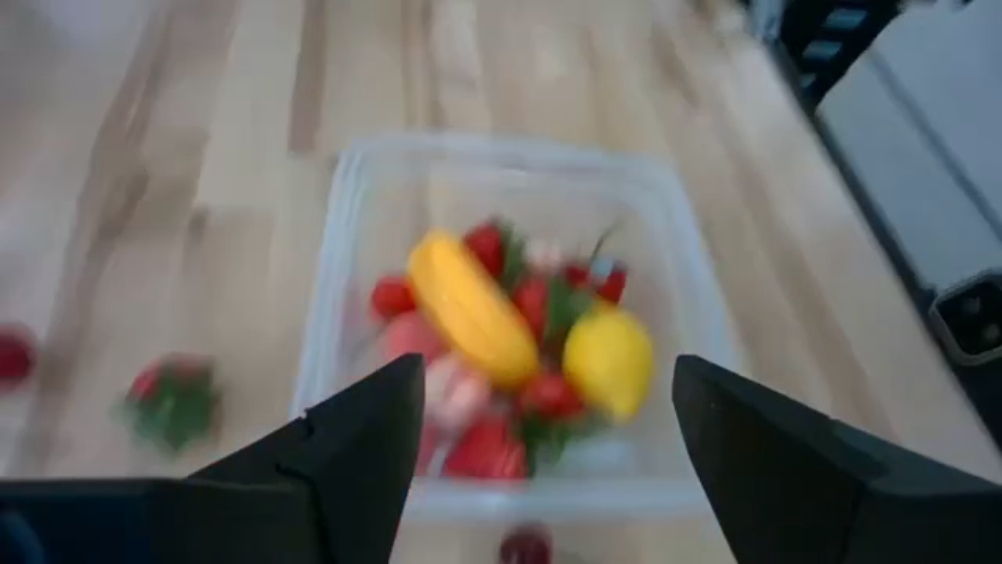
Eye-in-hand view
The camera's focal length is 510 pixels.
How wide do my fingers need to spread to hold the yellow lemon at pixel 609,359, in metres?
0.043 metres
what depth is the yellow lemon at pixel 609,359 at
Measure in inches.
9.2 inches
